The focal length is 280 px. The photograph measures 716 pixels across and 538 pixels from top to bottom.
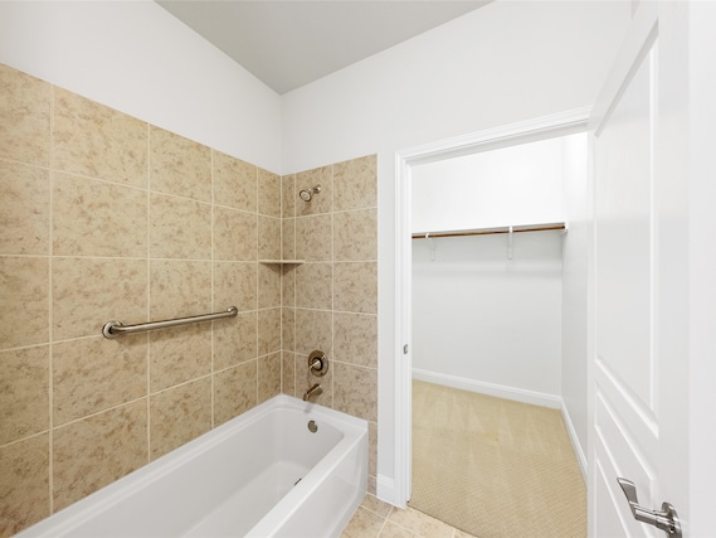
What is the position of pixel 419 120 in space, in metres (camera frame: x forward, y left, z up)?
(1.51, -0.31, 0.78)

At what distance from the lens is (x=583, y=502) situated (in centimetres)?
161

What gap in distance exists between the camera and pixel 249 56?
1589 millimetres

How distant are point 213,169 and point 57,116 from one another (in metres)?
0.61

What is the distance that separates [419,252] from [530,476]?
2018 millimetres

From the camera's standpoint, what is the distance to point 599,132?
3.28ft

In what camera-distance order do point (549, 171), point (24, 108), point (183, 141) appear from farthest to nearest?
point (549, 171)
point (183, 141)
point (24, 108)

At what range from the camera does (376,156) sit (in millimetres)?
1611

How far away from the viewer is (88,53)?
1035mm

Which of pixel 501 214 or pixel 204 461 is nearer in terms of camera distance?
pixel 204 461

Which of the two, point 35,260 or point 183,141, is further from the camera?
point 183,141

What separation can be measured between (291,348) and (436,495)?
1184 mm

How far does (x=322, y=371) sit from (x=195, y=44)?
192 cm

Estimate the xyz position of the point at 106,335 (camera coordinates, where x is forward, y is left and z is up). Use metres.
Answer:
(1.07, 1.01, -0.27)

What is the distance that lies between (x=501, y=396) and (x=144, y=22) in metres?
3.60

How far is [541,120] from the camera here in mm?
1247

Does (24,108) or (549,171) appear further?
(549,171)

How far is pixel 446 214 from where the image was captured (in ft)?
9.79

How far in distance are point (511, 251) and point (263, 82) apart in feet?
8.04

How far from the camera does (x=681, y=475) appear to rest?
478mm

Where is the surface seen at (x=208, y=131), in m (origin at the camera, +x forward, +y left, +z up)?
(1.48, 0.81, 0.74)

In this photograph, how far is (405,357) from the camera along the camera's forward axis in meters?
1.57

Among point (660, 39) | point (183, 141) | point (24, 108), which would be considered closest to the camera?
point (660, 39)
